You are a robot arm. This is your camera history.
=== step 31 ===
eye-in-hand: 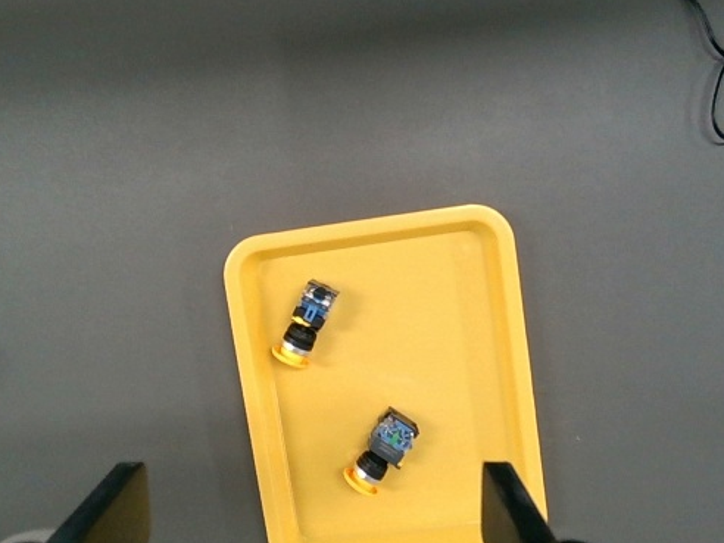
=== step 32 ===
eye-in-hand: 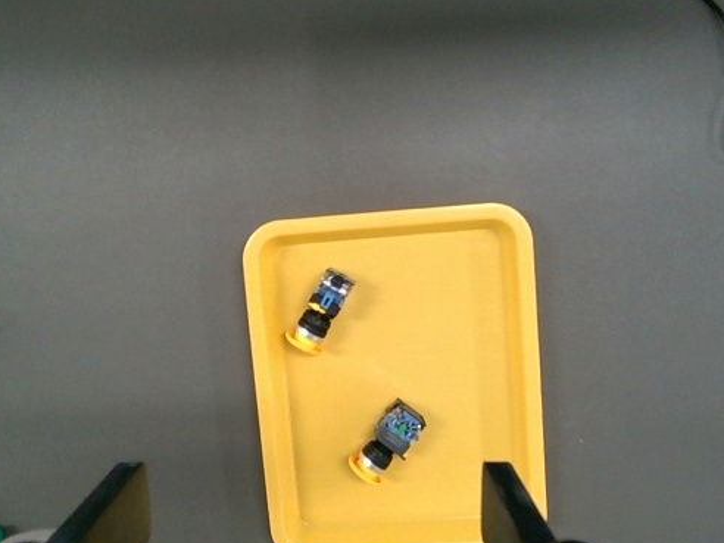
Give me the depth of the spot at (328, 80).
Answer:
It's roughly 54.7 centimetres from the lens.
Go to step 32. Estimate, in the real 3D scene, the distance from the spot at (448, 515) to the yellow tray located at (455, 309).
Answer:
Estimated: 21.0 centimetres.
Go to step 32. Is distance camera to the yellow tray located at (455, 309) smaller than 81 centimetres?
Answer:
Yes.
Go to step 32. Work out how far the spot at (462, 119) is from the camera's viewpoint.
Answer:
54.6 centimetres or so.
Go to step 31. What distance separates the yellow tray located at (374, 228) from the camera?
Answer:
Roughly 52.4 centimetres from the viewpoint.
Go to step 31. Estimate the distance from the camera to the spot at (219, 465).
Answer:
Somewhere near 57.0 centimetres.
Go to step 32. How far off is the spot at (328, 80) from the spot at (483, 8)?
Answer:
15.9 centimetres or so.
